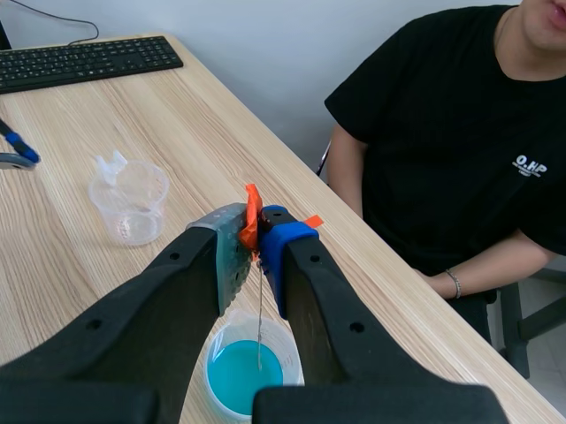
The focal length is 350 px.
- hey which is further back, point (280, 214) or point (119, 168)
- Point (119, 168).
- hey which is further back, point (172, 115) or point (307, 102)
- Point (307, 102).
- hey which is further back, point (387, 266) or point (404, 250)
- Point (404, 250).
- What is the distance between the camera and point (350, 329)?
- 6.6 centimetres.
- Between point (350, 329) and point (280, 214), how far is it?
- 6.1 centimetres.
